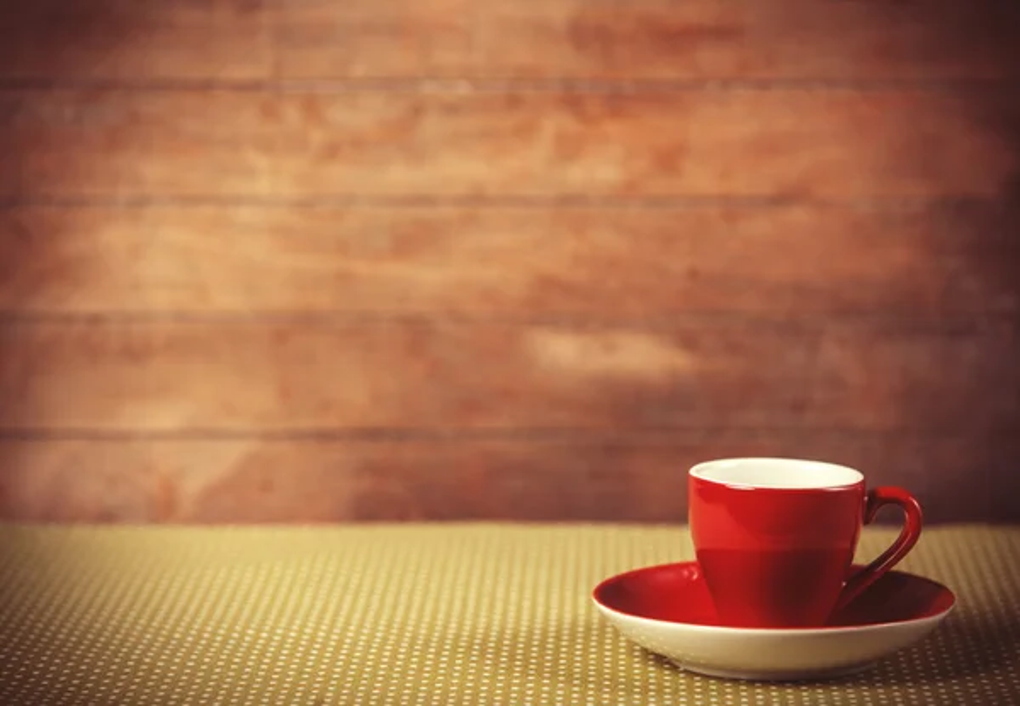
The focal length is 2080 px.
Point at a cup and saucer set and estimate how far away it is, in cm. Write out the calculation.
Location: (779, 577)
Edge pixels: (592, 594), (946, 587)
Size in pixels = sqrt((946 - 592)^2 + (594 - 587)^2) = 354 px
True size: about 13.5 cm
Depth = focal length * true size / size in pixels = 2080 * 13.5 / 354 = 79.3 cm
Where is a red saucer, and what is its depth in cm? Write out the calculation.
Location: (699, 609)
Edge pixels: (594, 592), (951, 603)
Size in pixels = sqrt((951 - 594)^2 + (603 - 592)^2) = 357 px
True size: about 14.5 cm
Depth = focal length * true size / size in pixels = 2080 * 14.5 / 357 = 84.5 cm
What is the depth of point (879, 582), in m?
0.84
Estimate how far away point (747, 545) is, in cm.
78.6
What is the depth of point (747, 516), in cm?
78.2
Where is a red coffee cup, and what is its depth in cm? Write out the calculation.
Location: (787, 538)
Edge pixels: (692, 538), (918, 536)
Size in pixels = sqrt((918 - 692)^2 + (538 - 536)^2) = 226 px
True size: about 8.6 cm
Depth = focal length * true size / size in pixels = 2080 * 8.6 / 226 = 79.2 cm
